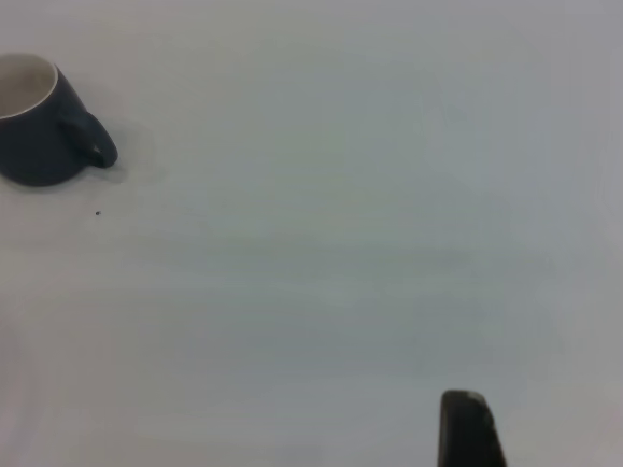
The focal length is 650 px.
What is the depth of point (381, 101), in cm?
63.8
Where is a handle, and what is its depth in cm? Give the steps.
Position in the image: (87, 133)
Edges: (70, 113), (110, 165)
Span in pixels = √((110 - 70)² + (165 - 113)²) = 66 px
Physical span ≈ 5.8 cm
Distance = focal length · physical span / span in pixels = 650 · 5.8 / 66 = 57.1 cm
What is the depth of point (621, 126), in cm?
61.6
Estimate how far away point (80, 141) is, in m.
0.559
